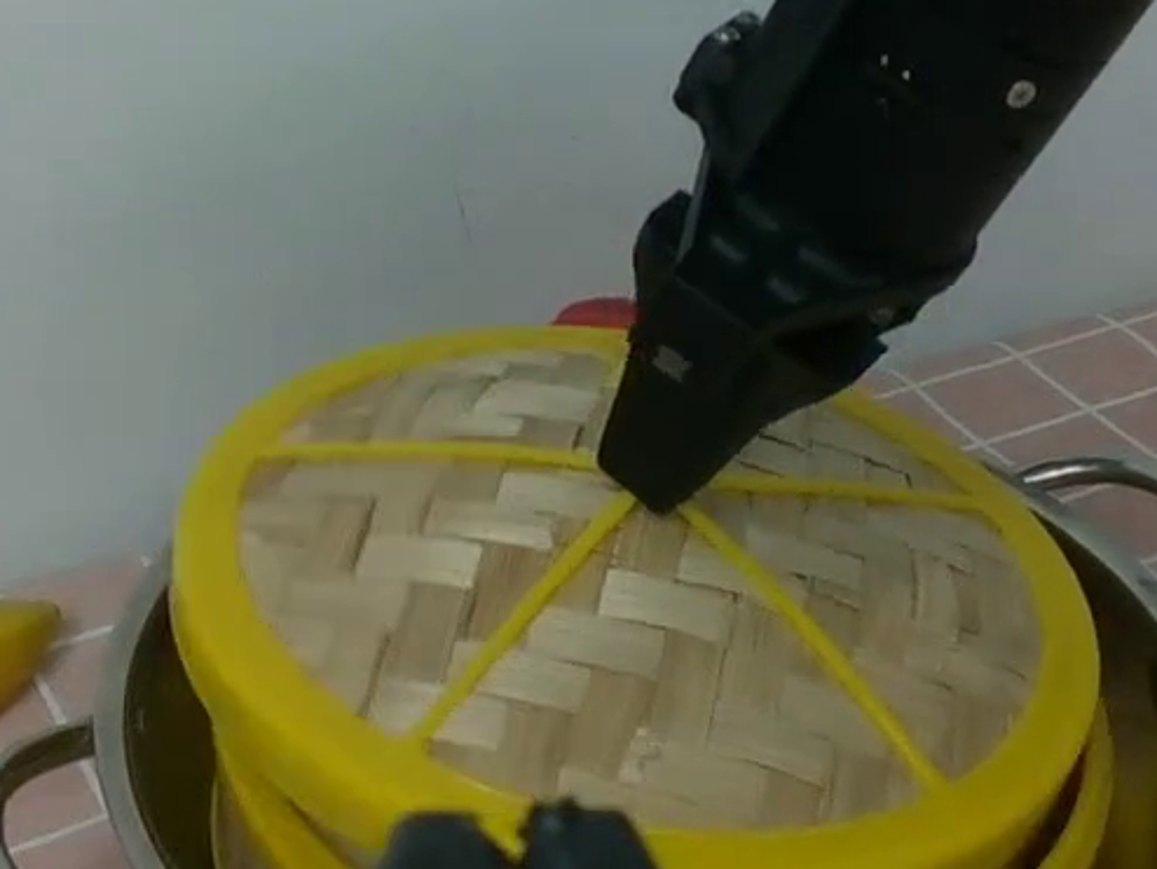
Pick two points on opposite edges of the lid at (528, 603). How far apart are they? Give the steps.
Actual span ≈ 20.7 cm
Edges: (180, 519), (1086, 740)
Span in pixels = sqrt((1086 - 180)^2 + (740 - 519)^2) = 933 px
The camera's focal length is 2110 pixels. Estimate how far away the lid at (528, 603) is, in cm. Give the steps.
Distance from the camera = focal length * actual span / span in pixels = 2110 * 20.7 / 933 = 46.8 cm
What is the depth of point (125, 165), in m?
0.60
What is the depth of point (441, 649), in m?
0.47
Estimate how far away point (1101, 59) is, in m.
0.38
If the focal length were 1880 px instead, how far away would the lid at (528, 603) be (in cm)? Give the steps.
Distance from the camera = focal length * actual span / span in pixels = 1880 * 20.7 / 933 = 41.7 cm
